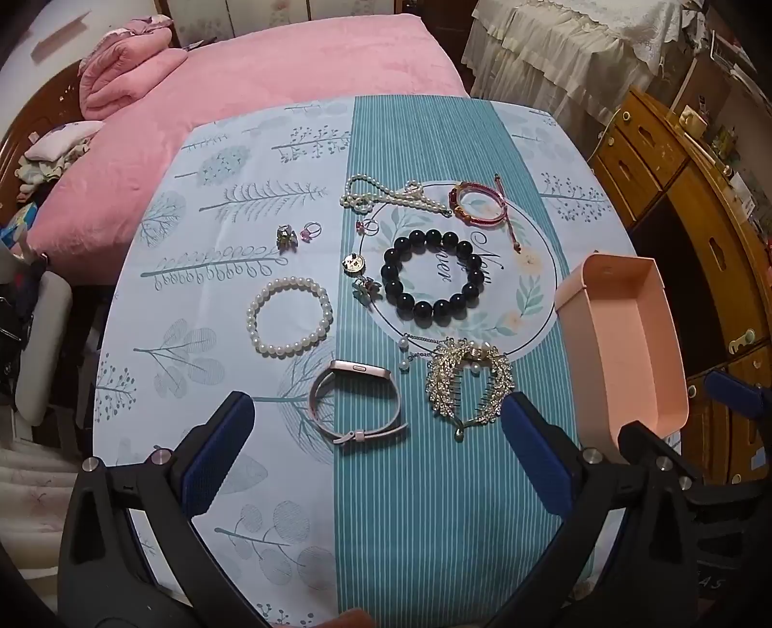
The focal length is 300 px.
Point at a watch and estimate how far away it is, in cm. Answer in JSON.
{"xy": [338, 365], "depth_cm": 20.6}
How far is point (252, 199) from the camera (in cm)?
30.6
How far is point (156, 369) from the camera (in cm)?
22.4
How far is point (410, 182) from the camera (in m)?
0.307
